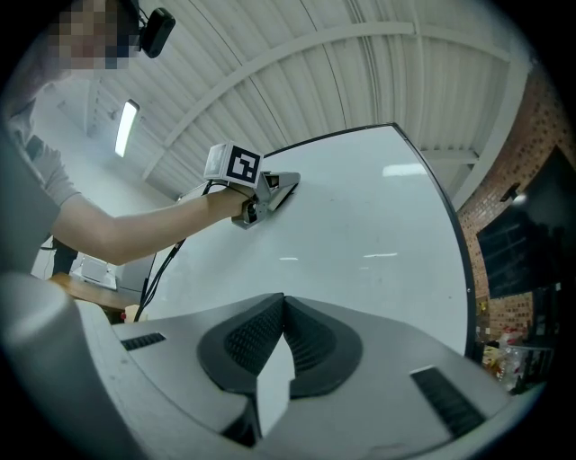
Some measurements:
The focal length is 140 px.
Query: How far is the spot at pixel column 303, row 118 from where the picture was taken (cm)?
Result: Approximately 120.2cm.
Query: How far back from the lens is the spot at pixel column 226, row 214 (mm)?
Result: Its depth is about 242mm.
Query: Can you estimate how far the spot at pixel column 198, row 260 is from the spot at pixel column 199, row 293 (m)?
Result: Somewhere around 0.104m.
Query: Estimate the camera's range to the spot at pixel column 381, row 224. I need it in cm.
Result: I'd say 21.2cm.
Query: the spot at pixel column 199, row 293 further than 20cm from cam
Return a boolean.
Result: true
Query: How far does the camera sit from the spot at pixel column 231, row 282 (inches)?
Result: Around 11.3in.
